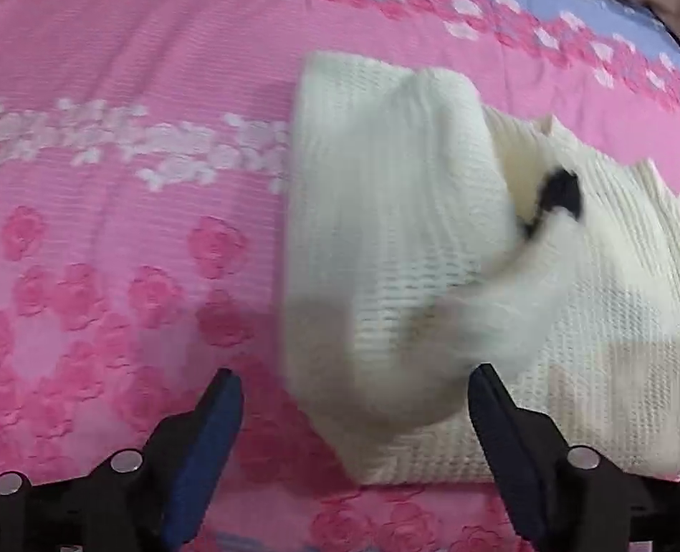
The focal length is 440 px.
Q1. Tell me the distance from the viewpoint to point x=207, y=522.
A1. around 0.198 m

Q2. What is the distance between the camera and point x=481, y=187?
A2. around 0.194 m

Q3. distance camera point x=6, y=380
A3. around 0.203 m

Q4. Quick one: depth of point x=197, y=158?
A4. around 0.280 m

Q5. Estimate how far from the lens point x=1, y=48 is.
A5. around 0.293 m

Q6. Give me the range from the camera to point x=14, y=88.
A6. around 0.278 m

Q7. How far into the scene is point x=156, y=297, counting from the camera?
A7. around 0.242 m

